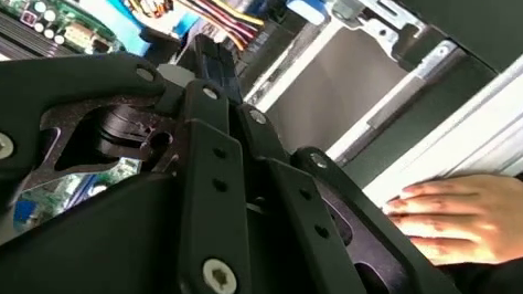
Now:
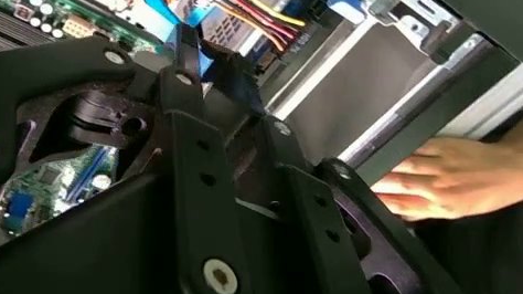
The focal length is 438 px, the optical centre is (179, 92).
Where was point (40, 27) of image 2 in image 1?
[43, 32]
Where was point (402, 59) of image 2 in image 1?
[385, 72]
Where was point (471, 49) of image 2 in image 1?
[444, 57]
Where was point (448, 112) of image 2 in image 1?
[422, 124]
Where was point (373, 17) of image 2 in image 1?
[338, 20]
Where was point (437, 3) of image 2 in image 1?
[398, 5]
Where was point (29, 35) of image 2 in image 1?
[33, 40]
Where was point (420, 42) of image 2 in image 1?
[391, 48]
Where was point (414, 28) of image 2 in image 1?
[382, 33]
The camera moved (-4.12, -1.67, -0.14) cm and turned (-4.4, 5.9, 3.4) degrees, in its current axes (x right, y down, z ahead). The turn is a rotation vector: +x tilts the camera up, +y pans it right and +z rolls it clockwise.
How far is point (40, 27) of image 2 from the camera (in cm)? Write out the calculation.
Same point in image 1: (43, 32)
Lens distortion: small
Without the rotation = (43, 32) rotated by (4.4, -5.9, -3.4) degrees = (-15, 4)
Shift in x = -15 - 40 = -55 px
Pixels from centre = -15 - 179 = -194 px
Depth = (focal length * move right - pixels from centre * move ahead) / shift = (438 * (-4.12) - (-194) * (-0.14)) / (-55) = (-1804.56 - 27.16) / (-55) = -1831.72 / (-55) = 33.3 cm
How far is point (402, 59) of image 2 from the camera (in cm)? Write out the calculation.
Same point in image 1: (385, 72)
Lens distortion: small
Without the rotation = (385, 72) rotated by (4.4, -5.9, -3.4) degrees = (331, 29)
Shift in x = 331 - 402 = -71 px
Pixels from centre = 331 - 179 = 152 px
Depth = (focal length * move right - pixels from centre * move ahead) / shift = (438 * (-4.12) - 152 * (-0.14)) / (-71) = (-1804.56 - (-21.28)) / (-71) = -1783.28 / (-71) = 25.1 cm
